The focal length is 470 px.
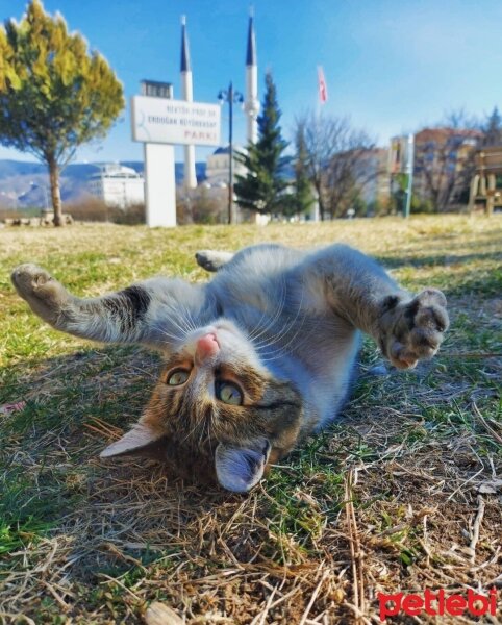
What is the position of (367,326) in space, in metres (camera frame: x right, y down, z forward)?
(0.49, 0.06, 1.98)

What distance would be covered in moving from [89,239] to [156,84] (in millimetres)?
14172

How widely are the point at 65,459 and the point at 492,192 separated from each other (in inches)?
597

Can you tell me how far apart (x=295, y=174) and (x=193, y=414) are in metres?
36.4

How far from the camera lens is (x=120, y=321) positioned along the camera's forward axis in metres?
2.38

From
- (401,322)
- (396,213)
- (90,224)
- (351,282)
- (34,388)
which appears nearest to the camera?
(401,322)

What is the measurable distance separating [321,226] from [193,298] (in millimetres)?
9911

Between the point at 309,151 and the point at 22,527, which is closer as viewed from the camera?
the point at 22,527

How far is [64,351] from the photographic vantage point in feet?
10.2

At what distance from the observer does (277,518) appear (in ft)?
4.94

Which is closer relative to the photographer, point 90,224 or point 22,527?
point 22,527

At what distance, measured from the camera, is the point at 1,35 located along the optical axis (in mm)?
17672

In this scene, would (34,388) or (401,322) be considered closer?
(401,322)

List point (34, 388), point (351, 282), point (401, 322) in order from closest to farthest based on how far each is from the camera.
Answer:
point (401, 322), point (351, 282), point (34, 388)

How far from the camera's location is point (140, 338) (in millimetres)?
2420

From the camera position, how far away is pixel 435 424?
77.3 inches

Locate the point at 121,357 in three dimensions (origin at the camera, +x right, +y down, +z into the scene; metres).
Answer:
(-0.81, 0.28, 2.94)

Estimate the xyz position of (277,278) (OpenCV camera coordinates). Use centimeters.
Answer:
(14, -18, 247)

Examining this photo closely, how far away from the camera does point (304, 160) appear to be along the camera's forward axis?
118 feet

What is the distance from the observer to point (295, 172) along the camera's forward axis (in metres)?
36.2

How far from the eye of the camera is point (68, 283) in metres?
4.39

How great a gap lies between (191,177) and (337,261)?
25.6m

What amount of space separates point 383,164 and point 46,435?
133ft
